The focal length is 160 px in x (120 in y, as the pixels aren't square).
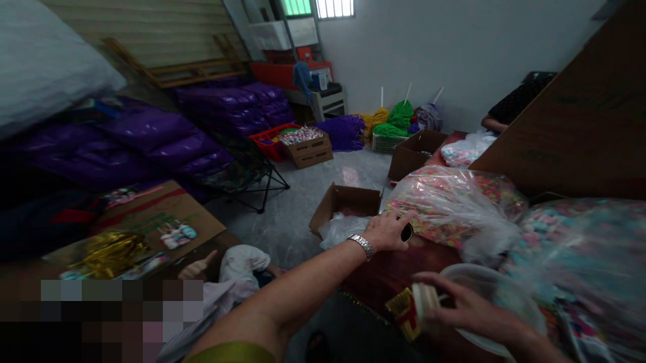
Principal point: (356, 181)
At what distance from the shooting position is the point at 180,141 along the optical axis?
41.08 inches

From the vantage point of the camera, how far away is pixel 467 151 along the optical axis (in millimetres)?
704

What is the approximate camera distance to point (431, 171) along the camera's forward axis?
662 mm

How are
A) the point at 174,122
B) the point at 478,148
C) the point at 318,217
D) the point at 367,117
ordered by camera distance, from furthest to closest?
the point at 367,117 → the point at 174,122 → the point at 318,217 → the point at 478,148

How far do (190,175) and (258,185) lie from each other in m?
0.460

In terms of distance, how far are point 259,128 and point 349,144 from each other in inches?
38.49

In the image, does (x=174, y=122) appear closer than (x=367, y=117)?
Yes

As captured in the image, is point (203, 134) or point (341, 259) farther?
point (203, 134)

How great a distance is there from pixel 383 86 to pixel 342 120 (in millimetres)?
619

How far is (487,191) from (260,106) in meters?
2.093

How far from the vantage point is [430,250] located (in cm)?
45.6

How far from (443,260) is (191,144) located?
1.570 meters

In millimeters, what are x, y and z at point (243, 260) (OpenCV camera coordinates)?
(-517, 481, 741)

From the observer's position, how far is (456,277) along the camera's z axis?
1.336 ft

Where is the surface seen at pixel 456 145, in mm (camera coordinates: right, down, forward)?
(484, -235, 789)

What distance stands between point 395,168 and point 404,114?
82.4 cm

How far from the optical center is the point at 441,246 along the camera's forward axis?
0.457 meters

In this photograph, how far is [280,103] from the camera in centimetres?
179.2

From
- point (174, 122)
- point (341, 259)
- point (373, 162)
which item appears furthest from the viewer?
point (373, 162)

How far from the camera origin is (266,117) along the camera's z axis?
1747 millimetres

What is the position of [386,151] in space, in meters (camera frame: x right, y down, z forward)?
(0.340, -0.464, 1.886)

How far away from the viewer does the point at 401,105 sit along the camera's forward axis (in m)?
1.666

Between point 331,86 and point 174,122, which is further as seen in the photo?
point 331,86
